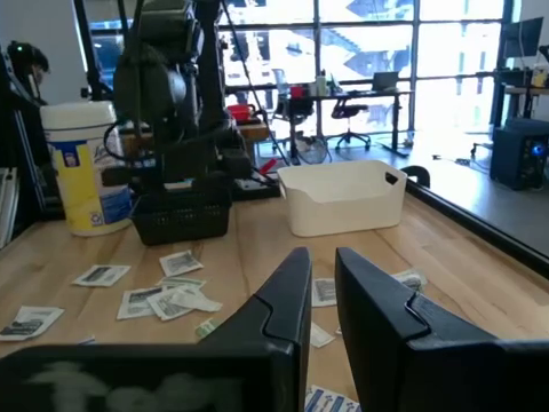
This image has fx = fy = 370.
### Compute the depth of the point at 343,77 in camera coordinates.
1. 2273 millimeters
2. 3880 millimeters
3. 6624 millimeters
2. 3880 millimeters

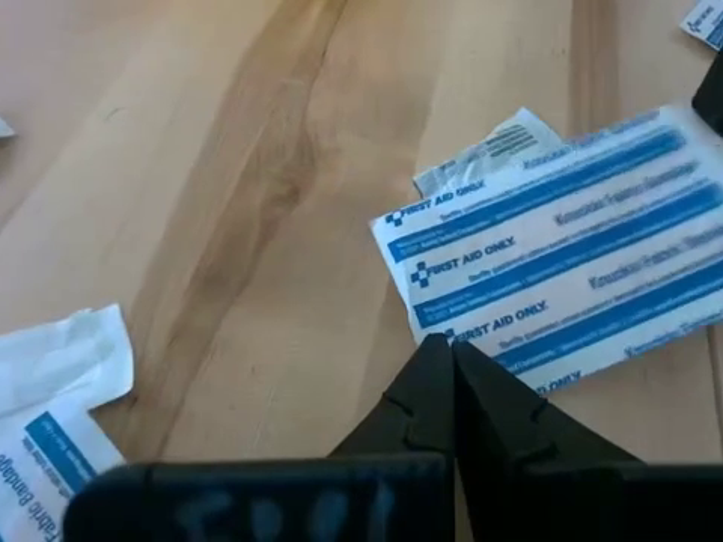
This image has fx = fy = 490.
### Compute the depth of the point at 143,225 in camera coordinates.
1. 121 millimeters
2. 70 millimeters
1. 121 millimeters

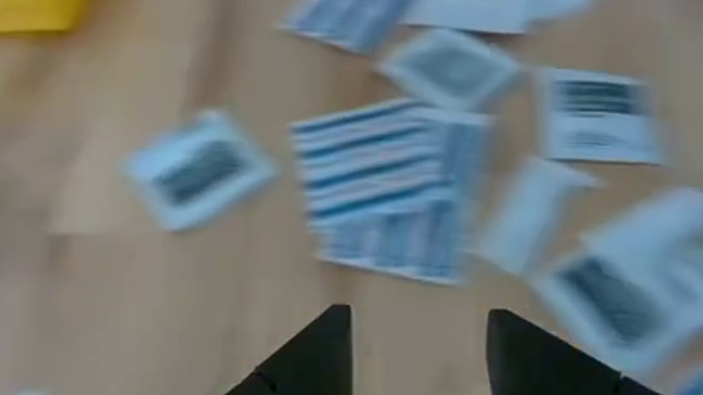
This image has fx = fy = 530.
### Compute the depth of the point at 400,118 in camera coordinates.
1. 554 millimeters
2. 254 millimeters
2. 254 millimeters

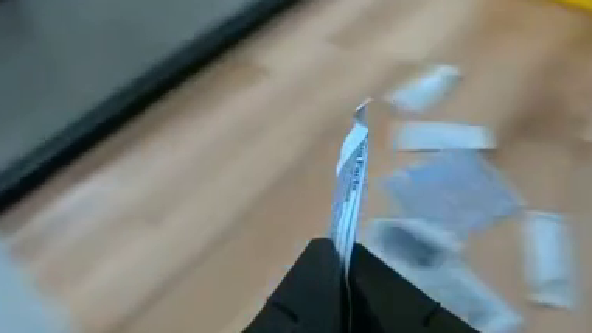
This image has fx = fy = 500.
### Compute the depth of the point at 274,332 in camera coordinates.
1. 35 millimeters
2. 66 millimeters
2. 66 millimeters

